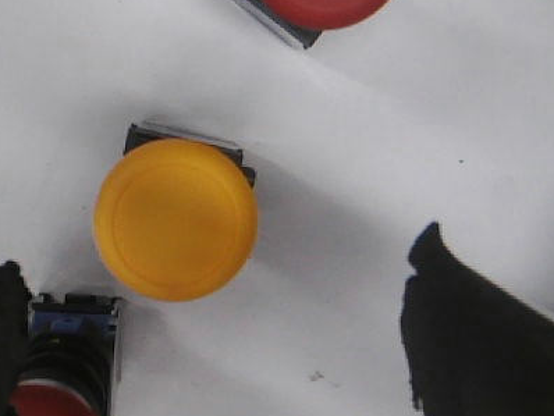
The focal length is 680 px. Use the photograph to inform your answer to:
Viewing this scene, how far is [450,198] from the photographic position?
0.802 feet

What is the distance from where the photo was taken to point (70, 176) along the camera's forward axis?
0.226m

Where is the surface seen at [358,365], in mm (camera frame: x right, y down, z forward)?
(28, 55, 251)

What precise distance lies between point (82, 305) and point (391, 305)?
0.350 feet

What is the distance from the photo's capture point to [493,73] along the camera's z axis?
23.8cm

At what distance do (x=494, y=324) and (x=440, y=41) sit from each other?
157mm

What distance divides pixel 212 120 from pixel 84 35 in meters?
0.051

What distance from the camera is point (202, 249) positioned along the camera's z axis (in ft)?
0.522

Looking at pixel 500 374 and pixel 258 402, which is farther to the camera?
pixel 258 402

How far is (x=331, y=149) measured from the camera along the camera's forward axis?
0.236m

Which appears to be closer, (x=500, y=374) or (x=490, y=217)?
(x=500, y=374)

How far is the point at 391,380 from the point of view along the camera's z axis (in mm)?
254

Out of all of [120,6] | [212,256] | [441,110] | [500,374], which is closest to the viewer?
[500,374]

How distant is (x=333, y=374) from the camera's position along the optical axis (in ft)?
0.824

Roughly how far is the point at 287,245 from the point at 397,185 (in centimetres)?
4.3

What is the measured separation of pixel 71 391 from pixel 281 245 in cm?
9.2

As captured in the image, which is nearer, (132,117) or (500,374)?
(500,374)

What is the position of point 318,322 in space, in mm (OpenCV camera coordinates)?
(14, 40, 247)

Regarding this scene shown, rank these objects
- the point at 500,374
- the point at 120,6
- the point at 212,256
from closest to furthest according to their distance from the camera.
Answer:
the point at 500,374
the point at 212,256
the point at 120,6

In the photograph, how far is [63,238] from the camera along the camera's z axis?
0.754ft

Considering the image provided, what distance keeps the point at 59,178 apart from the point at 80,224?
1.7cm

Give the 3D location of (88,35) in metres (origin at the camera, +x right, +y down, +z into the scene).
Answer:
(-0.062, -0.057, 0.218)

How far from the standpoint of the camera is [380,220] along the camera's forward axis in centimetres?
24.3
